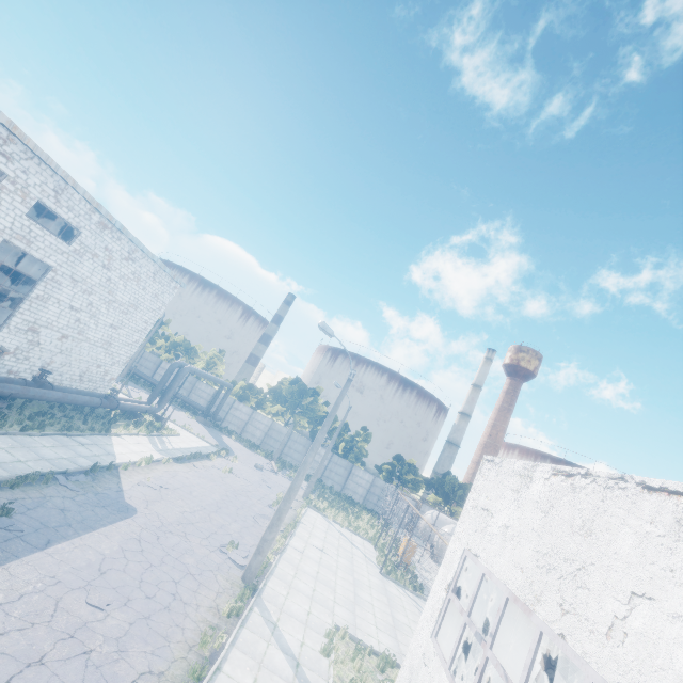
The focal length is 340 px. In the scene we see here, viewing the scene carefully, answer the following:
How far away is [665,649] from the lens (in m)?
4.04

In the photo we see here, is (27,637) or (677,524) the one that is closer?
(677,524)

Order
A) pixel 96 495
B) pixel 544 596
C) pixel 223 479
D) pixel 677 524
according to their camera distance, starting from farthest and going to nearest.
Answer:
1. pixel 223 479
2. pixel 96 495
3. pixel 544 596
4. pixel 677 524

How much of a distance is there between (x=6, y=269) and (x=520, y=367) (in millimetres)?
82790

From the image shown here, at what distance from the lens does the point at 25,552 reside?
8812mm

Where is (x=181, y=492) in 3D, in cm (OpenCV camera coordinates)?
(-820, 777, 1756)

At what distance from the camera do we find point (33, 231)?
17578 mm

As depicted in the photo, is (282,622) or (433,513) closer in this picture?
(282,622)

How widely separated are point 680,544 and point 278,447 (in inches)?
1653

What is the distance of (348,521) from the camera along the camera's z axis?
96.1ft

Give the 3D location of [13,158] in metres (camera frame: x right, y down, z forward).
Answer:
(-14.88, -8.30, 15.48)

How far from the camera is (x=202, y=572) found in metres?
11.9

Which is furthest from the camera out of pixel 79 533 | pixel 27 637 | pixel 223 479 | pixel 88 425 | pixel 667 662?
pixel 223 479

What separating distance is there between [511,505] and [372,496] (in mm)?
35925

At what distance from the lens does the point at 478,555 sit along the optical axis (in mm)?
9000

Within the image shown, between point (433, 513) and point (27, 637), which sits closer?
point (27, 637)

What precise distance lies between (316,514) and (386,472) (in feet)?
61.1

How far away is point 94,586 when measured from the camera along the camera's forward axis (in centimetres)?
891

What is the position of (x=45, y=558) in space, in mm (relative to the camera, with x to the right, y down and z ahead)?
(-7764, 5694, 8953)

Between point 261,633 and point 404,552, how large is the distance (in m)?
14.4

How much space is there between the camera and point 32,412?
690 inches

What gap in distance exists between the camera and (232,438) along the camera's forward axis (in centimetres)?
3941

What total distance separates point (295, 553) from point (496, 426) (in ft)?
223
